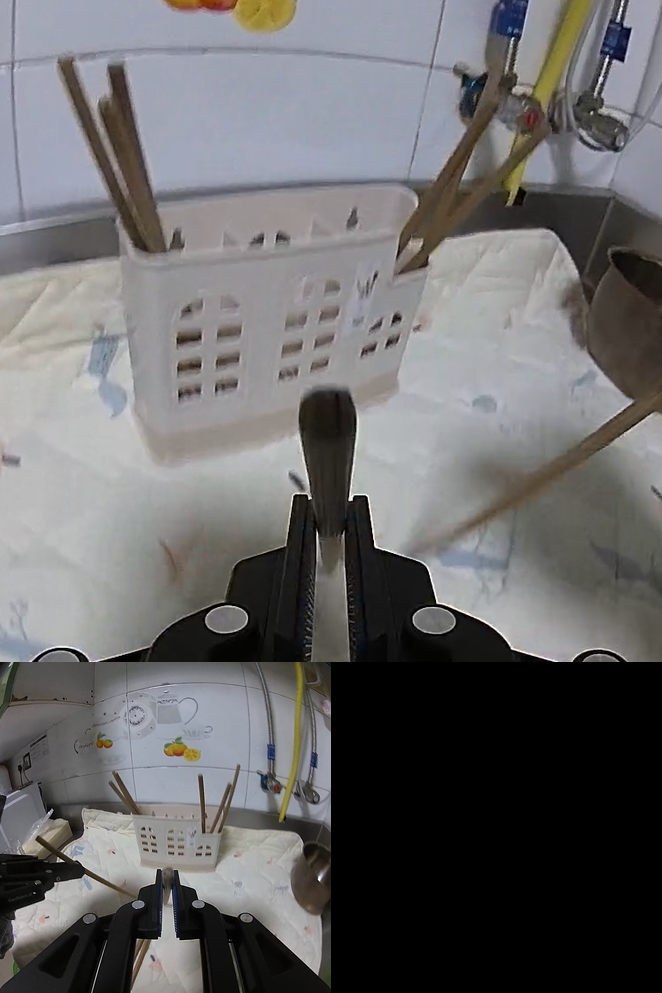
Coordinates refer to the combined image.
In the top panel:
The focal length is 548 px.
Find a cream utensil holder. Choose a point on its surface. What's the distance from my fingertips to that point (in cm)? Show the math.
Where the fingertips would meet: pixel (330, 515), depth: about 13.1 cm
Cream utensil holder: pixel (274, 326), depth: about 30.3 cm
Forward = object depth - fingertip depth = 30.3 - 13.1 = 17.2 cm
Right of the fingertips: about -3.2 cm
Down from the fingertips: about -6.2 cm
Total distance = sqrt(forward^2 + right^2 + down^2) = sqrt(17.2^2 + (-3.2)^2 + (-6.2)^2) = 18.6 cm
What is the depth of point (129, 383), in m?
0.375
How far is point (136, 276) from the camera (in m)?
0.250
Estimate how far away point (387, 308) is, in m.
0.349
